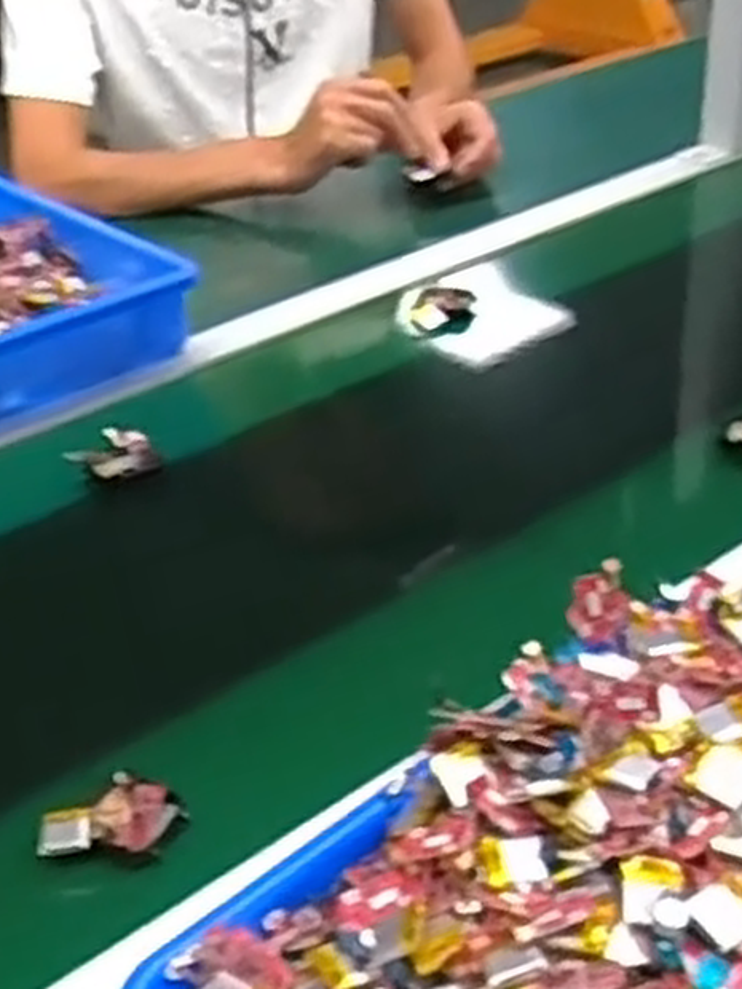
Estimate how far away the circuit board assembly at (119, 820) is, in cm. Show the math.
Opposite edges: (41, 817), (186, 813)
Real size ≈ 6.2 cm
Size in the image = sqrt((186 - 41)^2 + (817 - 813)^2) = 145 px
Focal length ≈ 1250 px
Distance = focal length * real size / size in the image = 1250 * 6.2 / 145 = 53.4 cm
